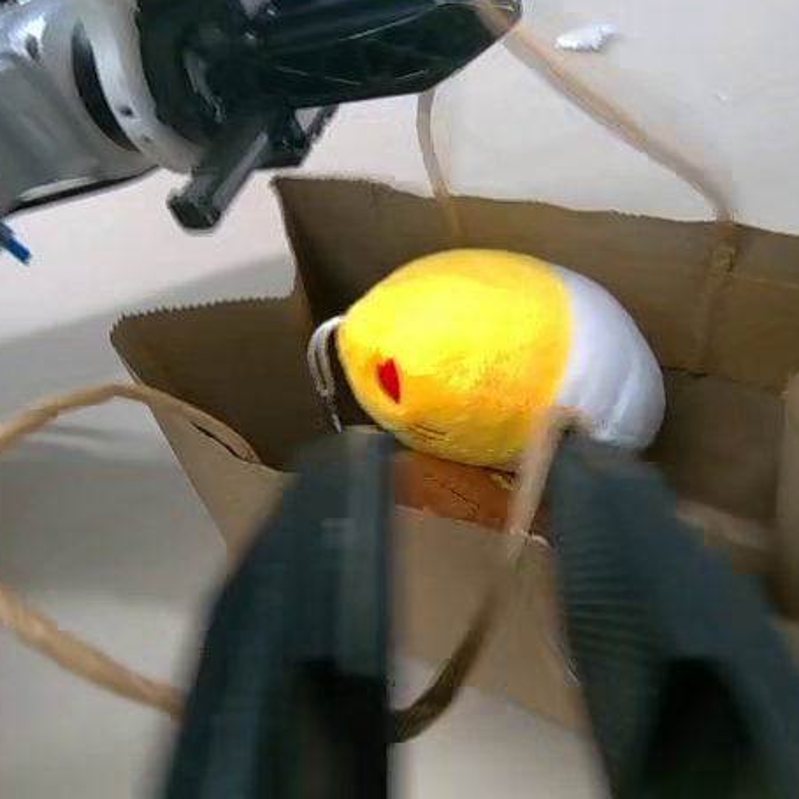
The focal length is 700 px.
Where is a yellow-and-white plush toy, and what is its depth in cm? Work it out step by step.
Location: (471, 341)
Edge pixels: (349, 378), (641, 335)
Size in pixels = sqrt((641 - 349)^2 + (378 - 335)^2) = 295 px
True size: about 8.5 cm
Depth = focal length * true size / size in pixels = 700 * 8.5 / 295 = 20.2 cm
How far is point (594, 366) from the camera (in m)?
0.19
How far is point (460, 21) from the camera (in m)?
0.17
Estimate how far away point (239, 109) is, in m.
0.20
